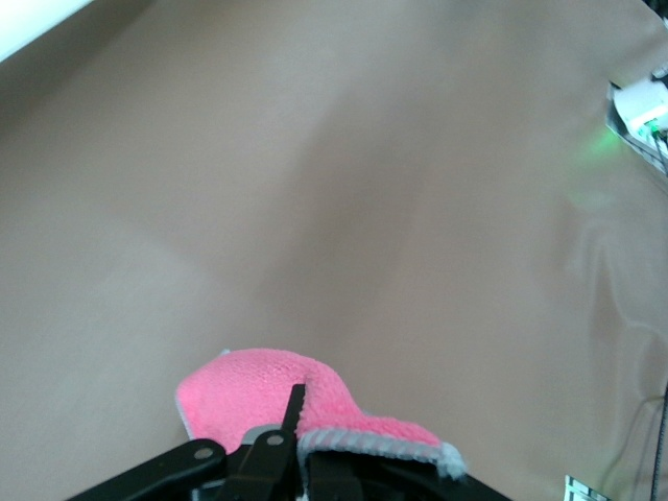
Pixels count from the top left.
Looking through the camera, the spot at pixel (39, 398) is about 0.386 meters away.
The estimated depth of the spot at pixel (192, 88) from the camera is 0.569 meters.
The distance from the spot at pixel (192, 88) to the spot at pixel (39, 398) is 0.425 meters.
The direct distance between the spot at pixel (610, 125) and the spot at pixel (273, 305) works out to 0.988 meters.
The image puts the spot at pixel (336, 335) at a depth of 0.528 meters.
